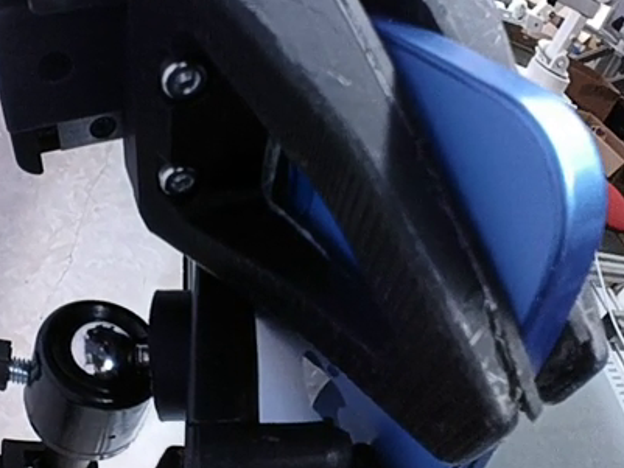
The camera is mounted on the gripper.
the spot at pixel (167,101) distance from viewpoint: 0.077 metres
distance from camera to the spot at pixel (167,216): 0.094 metres
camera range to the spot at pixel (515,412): 0.052 metres
